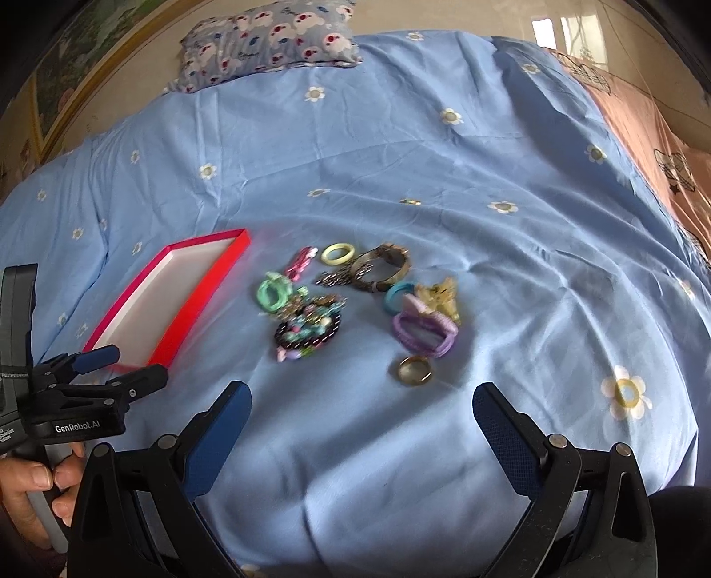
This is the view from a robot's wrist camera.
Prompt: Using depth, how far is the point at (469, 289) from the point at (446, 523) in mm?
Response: 188 millimeters

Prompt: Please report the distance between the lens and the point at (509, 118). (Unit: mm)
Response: 442 millimeters

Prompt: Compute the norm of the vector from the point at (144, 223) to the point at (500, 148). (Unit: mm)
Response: 946 millimeters

